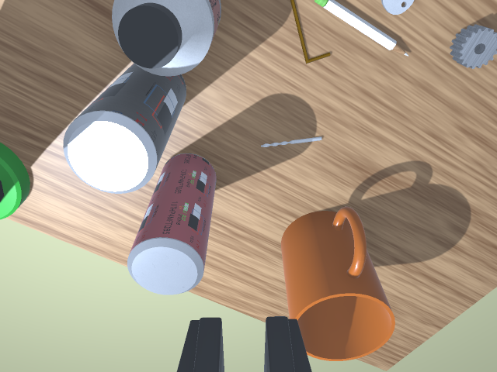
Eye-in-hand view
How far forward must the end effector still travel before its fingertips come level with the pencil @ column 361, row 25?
24.9 cm
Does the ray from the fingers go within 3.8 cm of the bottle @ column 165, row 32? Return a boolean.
false
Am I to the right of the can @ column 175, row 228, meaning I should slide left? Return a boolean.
true
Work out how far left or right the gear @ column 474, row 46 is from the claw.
right by 18.2 cm
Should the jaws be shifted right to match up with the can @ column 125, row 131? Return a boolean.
false
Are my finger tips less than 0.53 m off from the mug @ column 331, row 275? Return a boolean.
true
